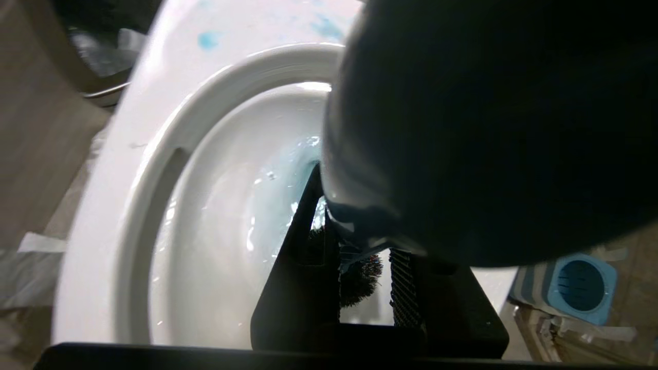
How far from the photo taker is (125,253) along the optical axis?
0.282m

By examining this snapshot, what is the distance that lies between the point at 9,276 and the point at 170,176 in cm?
39.5

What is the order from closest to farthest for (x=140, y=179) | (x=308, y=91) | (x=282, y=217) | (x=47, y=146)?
(x=140, y=179), (x=308, y=91), (x=282, y=217), (x=47, y=146)

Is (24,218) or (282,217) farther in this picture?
(24,218)

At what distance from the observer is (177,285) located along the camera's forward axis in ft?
1.164

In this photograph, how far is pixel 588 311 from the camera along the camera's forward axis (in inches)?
20.31

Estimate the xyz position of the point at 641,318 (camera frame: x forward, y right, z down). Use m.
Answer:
(0.482, 0.461, 0.205)

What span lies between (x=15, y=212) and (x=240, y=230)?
19.60 inches

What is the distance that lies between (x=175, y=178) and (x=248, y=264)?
0.149 metres

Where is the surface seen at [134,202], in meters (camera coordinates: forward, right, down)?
(0.283, -0.169, 0.018)

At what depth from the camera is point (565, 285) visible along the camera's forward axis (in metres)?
0.532

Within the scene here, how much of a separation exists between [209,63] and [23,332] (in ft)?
2.275

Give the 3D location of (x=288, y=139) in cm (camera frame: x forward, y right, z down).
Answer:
(43.4, -5.5, -5.6)

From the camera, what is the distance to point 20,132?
55.3cm

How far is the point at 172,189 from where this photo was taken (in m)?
0.341

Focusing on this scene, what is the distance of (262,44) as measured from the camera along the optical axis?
0.309m

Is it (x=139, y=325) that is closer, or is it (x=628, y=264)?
(x=139, y=325)

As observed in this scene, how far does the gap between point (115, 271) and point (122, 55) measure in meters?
0.373

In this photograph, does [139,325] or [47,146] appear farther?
[47,146]

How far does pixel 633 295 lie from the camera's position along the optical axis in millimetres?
512

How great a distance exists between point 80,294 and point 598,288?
27.16 inches

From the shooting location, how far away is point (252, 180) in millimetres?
428

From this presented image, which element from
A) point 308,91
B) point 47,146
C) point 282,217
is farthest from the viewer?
point 47,146
